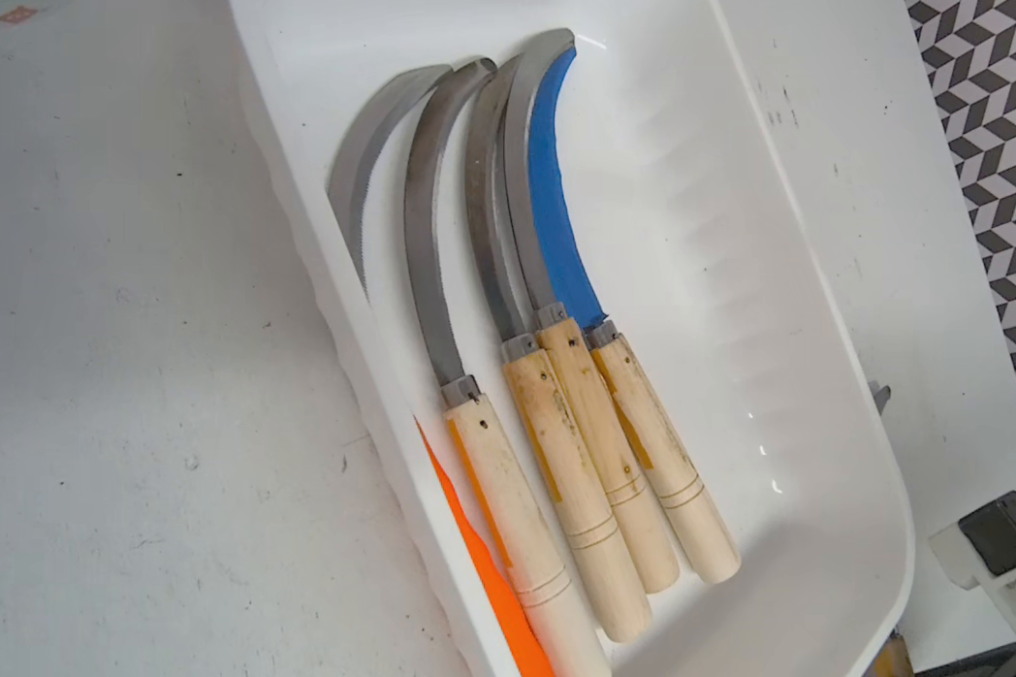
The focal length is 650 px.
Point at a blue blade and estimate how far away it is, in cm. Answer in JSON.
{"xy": [572, 286], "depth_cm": 33.8}
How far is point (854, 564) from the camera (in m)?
0.35
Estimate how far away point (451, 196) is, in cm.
32.1
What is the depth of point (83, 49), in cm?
24.1
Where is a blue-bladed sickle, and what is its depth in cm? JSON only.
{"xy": [695, 517], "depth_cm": 33.9}
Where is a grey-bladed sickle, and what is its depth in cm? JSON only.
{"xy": [359, 148], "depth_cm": 29.7}
